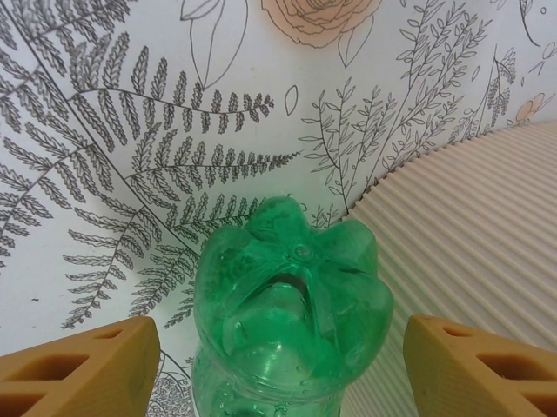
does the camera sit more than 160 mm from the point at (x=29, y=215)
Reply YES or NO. NO
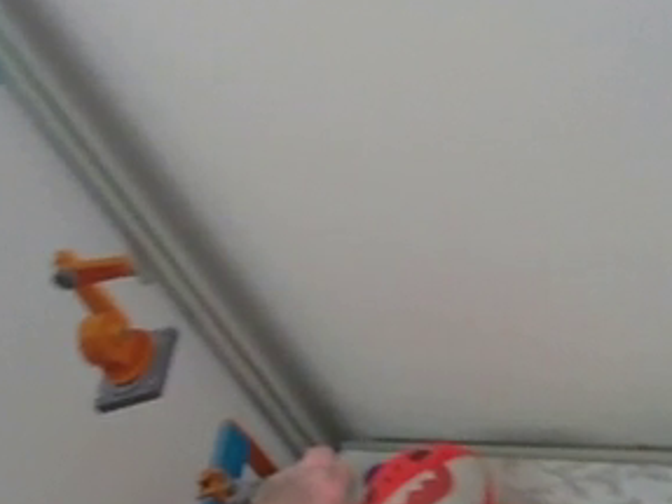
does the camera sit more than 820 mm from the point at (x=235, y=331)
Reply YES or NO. YES
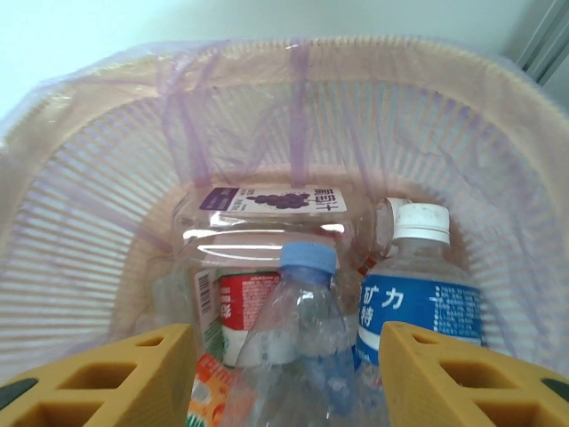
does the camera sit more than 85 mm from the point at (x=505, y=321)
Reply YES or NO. YES
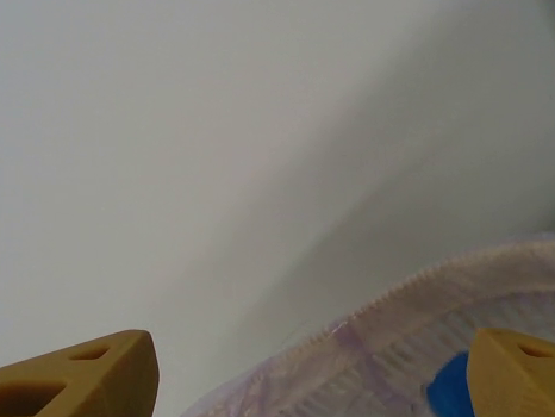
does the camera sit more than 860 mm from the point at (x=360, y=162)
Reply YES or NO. NO
